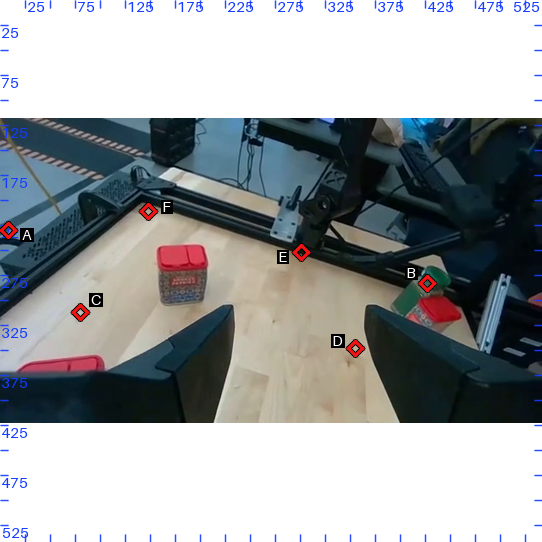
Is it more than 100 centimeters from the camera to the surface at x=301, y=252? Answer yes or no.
no

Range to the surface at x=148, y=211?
55.5 centimeters

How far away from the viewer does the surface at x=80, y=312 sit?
36.9 centimeters

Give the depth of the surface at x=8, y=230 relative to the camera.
150.4 centimeters

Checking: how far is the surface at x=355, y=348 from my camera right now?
43.9 centimeters

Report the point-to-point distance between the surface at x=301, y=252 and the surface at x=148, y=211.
32.2 centimeters

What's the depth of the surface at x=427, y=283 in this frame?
45.5 centimeters

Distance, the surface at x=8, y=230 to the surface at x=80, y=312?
167.8 centimeters

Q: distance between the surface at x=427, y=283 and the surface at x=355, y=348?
16.3 centimeters

